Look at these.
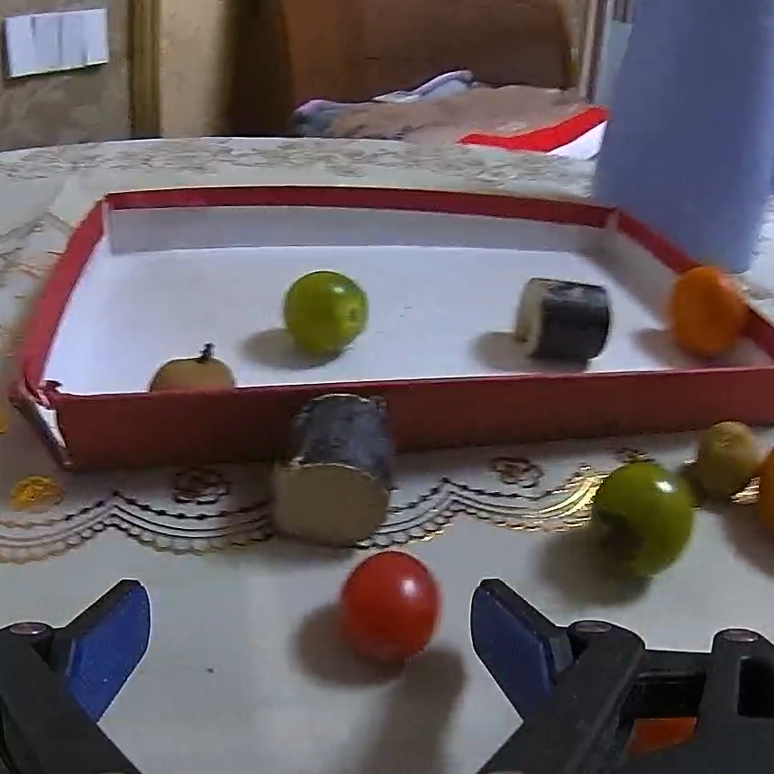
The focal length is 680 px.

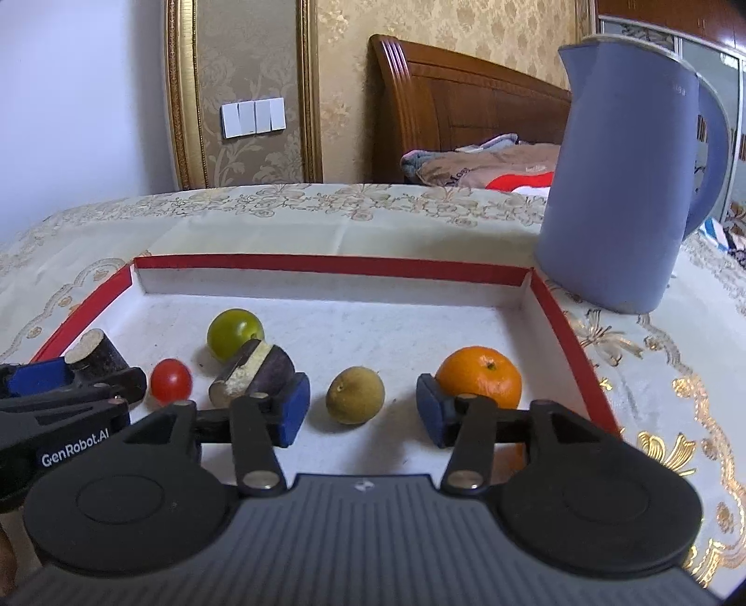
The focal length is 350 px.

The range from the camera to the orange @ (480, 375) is 0.15 m.
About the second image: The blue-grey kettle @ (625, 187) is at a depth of 0.21 m.
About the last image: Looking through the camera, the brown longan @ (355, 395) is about 0.15 m away.
